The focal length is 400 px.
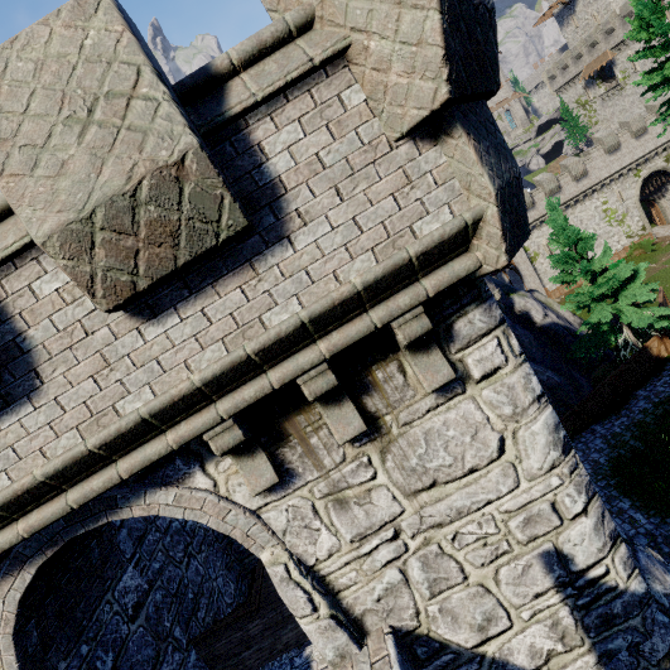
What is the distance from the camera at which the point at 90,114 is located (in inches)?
105

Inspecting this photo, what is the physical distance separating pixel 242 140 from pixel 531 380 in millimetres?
3641

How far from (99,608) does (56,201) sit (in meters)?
5.55

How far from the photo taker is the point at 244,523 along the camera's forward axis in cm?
410

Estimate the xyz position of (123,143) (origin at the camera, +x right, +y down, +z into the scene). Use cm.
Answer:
(-146, -132, 271)

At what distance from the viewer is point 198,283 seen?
3359 mm

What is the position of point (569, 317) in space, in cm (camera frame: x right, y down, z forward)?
(1655, -126, 2919)

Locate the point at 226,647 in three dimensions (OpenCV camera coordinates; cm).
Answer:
(-205, 587, 757)

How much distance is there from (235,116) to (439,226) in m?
1.88

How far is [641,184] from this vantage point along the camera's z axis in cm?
4199

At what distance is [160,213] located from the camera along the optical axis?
2.89 m

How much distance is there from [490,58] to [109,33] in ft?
10.0

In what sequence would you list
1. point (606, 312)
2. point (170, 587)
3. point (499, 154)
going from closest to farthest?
point (499, 154)
point (170, 587)
point (606, 312)

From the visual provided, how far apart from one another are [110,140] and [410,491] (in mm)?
4091

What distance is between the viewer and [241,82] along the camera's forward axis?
10.5 ft

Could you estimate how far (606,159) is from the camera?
40.9m

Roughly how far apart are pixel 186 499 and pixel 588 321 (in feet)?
77.8

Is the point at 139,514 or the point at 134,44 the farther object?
the point at 139,514

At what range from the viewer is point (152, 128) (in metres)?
2.71

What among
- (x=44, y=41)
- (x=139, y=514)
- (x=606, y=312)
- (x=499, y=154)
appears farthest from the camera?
(x=606, y=312)

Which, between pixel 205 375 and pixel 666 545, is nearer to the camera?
pixel 205 375

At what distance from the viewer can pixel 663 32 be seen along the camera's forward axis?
21.4 meters

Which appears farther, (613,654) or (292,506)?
(613,654)
